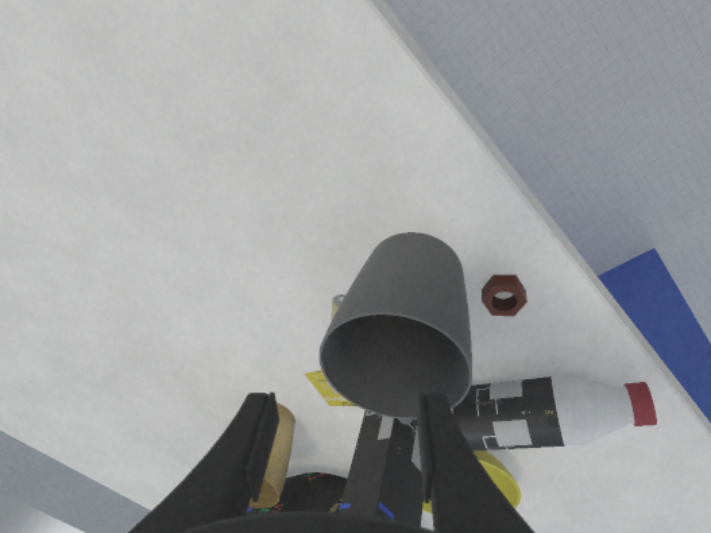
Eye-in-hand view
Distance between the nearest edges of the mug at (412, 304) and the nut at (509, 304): 1.2 centimetres
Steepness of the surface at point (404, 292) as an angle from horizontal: 87°
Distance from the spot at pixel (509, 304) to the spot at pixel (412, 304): 11.0 centimetres
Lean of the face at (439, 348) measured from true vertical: 6°
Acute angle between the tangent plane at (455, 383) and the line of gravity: 3°
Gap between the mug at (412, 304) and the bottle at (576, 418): 3.2 centimetres
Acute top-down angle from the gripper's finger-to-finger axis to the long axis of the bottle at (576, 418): 23°
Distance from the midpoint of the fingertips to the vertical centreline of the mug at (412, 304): 7.7 centimetres
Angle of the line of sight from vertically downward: 37°
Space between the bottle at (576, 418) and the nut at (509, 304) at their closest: 6.5 centimetres
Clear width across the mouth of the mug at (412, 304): 8.1 centimetres
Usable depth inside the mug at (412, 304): 8.4 centimetres
